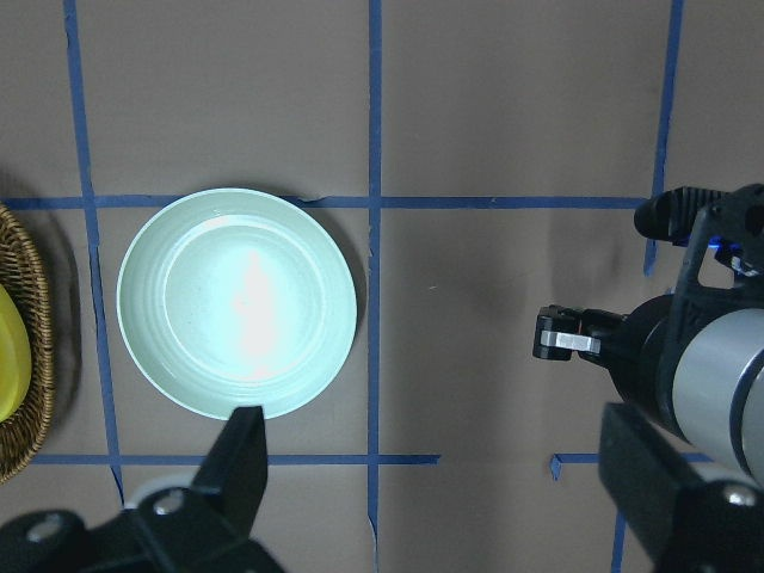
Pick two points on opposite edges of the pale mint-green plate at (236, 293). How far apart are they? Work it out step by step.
Real size ≈ 19.4 cm
Opposite edges: (117, 303), (355, 303)
Size in the image = 355 − 117 = 238 px
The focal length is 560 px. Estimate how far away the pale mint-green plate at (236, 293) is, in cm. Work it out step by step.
Distance from the camera = focal length × real size ÷ size in the image = 560 × 19.4 ÷ 238 = 45.6 cm
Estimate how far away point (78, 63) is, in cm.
43.8
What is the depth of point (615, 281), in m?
0.482
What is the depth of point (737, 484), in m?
0.113
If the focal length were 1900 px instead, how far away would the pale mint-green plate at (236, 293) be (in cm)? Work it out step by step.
Distance from the camera = focal length × real size ÷ size in the image = 1900 × 19.4 ÷ 238 = 154.9 cm
